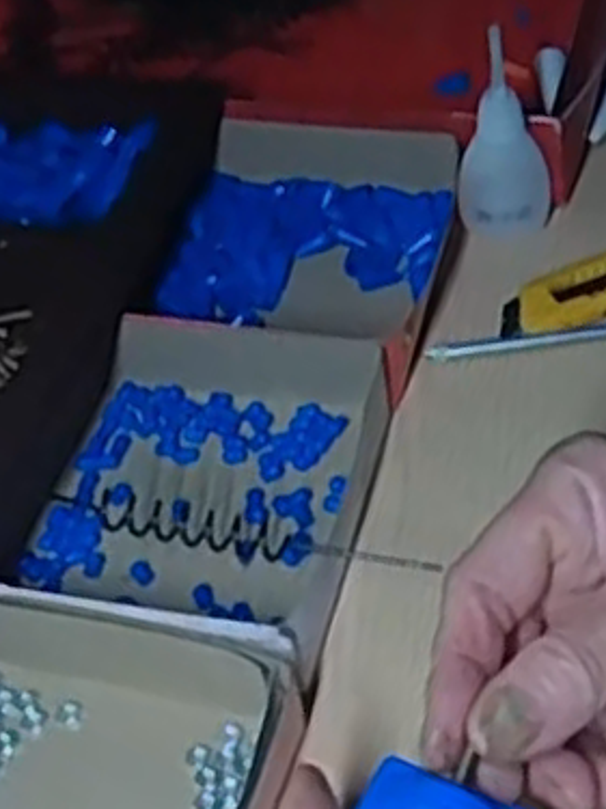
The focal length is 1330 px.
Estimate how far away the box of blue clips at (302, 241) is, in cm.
52.0
